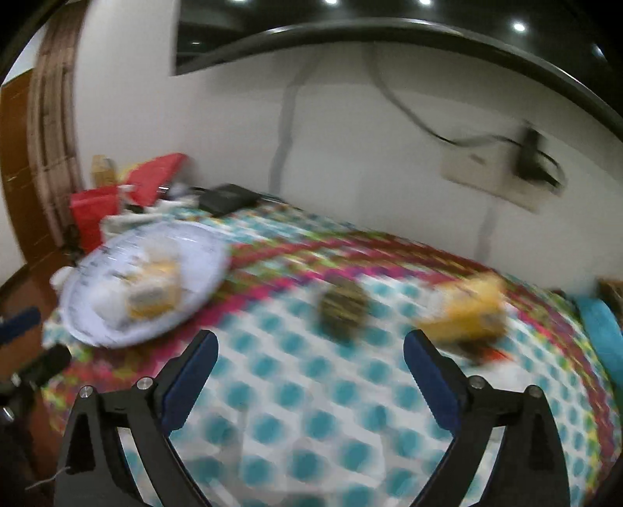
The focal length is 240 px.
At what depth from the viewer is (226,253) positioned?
10.85 inches

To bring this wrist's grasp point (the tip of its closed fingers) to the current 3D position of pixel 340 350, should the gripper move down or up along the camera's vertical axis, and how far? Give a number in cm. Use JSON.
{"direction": "down", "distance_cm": 4.0}

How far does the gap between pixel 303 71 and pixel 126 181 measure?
0.538 meters

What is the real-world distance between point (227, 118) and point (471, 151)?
18.19 inches

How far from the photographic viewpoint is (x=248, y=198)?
44.2 cm

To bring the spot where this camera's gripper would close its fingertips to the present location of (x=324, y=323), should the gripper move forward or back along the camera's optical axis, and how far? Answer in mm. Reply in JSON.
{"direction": "forward", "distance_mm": 78}

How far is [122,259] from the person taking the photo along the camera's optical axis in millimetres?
298

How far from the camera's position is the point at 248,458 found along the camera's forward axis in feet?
0.396

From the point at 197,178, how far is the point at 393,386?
2.039ft

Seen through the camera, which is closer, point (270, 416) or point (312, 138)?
point (270, 416)

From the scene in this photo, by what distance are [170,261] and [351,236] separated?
0.865ft

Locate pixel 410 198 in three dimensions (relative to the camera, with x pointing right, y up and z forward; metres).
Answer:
(0.156, 0.104, 0.343)

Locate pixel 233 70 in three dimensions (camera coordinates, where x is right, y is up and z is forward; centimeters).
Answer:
(-15.8, 39.9, 35.1)

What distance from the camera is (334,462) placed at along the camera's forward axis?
0.122 meters

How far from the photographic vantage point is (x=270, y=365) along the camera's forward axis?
18.8cm

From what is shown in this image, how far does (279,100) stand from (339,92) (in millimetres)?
115

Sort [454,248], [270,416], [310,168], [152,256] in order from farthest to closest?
[310,168] > [454,248] > [152,256] > [270,416]

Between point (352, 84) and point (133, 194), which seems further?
point (133, 194)

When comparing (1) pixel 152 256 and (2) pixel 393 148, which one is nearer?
(1) pixel 152 256

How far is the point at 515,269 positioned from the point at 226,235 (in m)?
0.487

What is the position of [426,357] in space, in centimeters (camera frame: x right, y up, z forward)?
(4.6, -3.7, 8.3)

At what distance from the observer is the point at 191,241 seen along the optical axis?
0.338 meters

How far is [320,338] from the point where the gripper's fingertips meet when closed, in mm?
90

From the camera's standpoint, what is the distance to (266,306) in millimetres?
245

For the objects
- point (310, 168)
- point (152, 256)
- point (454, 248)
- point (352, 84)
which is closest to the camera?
point (152, 256)

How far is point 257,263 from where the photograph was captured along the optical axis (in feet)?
1.005

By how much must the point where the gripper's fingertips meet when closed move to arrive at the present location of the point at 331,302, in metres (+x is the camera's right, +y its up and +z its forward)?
(0.017, 0.005, 0.069)
